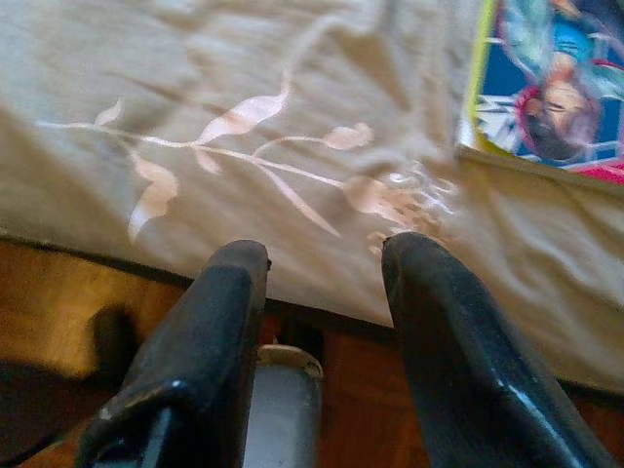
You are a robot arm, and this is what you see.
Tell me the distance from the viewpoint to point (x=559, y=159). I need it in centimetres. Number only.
23.7
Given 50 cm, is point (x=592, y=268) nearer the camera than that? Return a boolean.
True
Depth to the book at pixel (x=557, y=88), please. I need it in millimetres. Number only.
242
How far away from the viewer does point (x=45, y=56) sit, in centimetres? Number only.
24.6
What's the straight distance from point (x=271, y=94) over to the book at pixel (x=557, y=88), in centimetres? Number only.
18.1
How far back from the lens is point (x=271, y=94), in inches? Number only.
9.8
